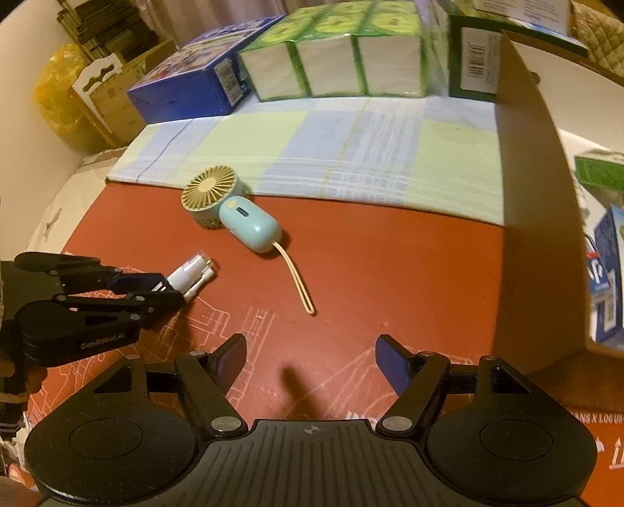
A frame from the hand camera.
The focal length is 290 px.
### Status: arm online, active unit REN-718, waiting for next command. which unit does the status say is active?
The active unit is REN-718.

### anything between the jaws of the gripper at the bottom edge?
Nothing, it's open and empty

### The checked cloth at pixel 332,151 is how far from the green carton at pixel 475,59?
22.9 centimeters.

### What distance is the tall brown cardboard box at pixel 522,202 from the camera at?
15.9 centimeters.

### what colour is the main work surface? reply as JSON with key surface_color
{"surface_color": "orange-red"}

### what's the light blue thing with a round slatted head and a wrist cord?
It looks like a small handheld fan.

